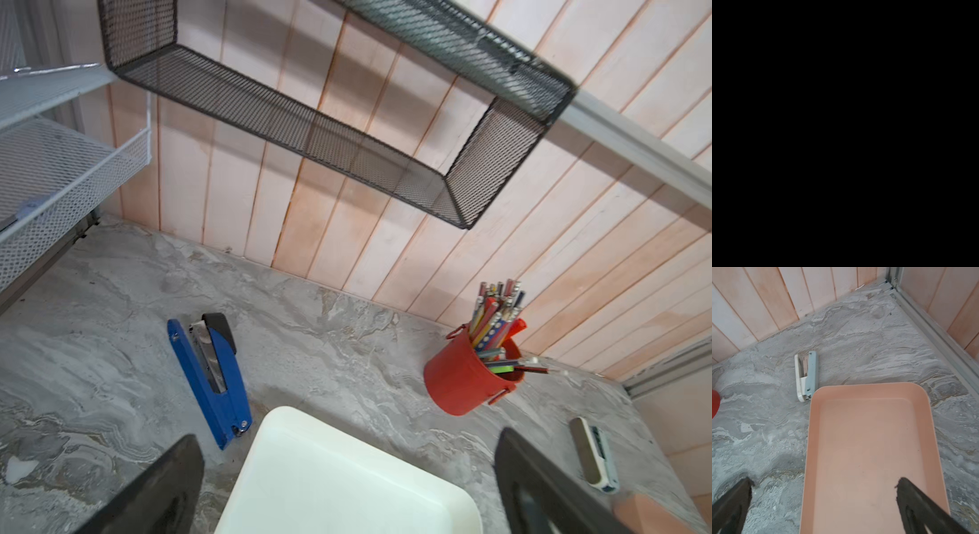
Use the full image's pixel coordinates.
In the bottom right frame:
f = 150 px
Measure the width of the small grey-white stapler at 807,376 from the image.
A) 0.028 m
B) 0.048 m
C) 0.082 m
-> B
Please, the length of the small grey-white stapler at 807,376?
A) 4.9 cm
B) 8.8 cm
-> B
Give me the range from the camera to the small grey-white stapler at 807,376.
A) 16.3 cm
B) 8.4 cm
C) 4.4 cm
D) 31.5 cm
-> D
